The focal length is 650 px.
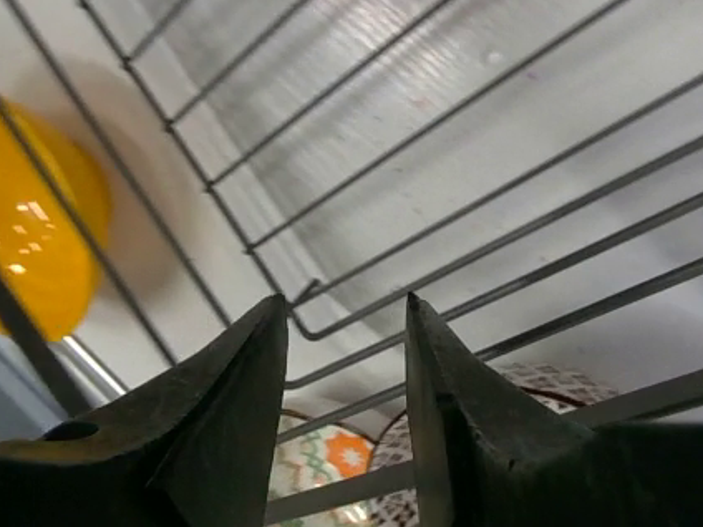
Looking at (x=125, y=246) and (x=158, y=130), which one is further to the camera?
(x=125, y=246)

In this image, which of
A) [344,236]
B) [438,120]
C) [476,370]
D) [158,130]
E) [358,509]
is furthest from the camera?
[358,509]

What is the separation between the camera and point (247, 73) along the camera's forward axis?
0.262 metres

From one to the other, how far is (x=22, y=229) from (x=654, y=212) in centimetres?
29.3

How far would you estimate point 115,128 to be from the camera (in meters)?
0.306

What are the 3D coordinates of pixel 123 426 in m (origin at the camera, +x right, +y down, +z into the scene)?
(-0.027, 0.019, 0.079)

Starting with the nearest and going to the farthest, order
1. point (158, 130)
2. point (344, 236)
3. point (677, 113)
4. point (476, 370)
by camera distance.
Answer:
point (476, 370) → point (677, 113) → point (344, 236) → point (158, 130)

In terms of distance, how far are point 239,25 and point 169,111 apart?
5.6cm

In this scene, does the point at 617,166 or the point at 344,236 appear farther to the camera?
the point at 344,236

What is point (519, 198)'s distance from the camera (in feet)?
0.762

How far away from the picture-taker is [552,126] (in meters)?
0.217

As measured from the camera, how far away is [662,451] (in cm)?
3.3

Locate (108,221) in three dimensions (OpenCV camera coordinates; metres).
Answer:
(-0.121, -0.021, 0.326)

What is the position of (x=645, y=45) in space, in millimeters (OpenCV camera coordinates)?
(91, -67, 195)

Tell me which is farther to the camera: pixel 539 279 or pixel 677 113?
pixel 539 279

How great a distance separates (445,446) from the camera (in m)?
0.075

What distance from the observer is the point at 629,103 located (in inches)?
8.01

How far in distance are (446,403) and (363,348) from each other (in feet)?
0.675

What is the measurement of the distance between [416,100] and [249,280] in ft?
0.398

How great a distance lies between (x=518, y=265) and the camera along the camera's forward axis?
0.244 meters

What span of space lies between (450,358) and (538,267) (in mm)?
147

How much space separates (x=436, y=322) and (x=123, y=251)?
250mm

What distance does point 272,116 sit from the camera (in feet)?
0.869
